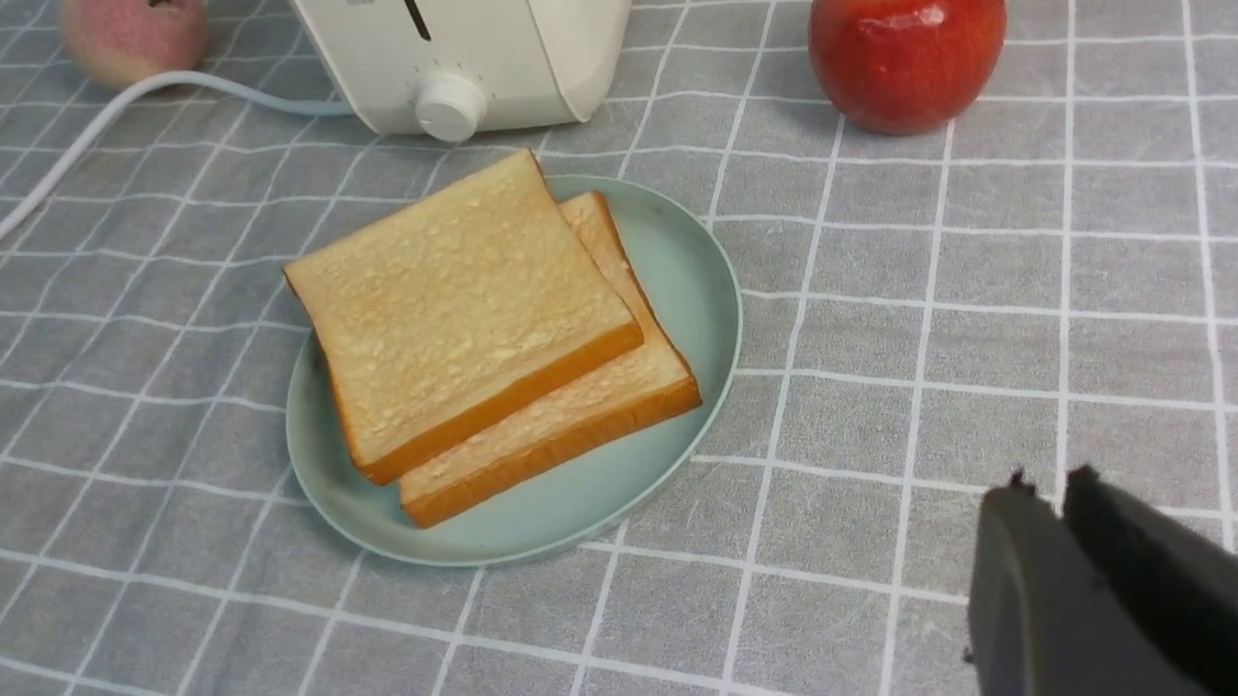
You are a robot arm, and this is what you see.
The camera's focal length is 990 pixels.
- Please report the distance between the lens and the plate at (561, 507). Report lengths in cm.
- 36.4 cm
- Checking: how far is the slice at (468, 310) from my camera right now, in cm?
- 38.7 cm
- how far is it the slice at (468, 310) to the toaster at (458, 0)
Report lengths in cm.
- 13.6 cm
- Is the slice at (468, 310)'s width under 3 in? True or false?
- false
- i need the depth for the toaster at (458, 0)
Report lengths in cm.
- 42.2 cm
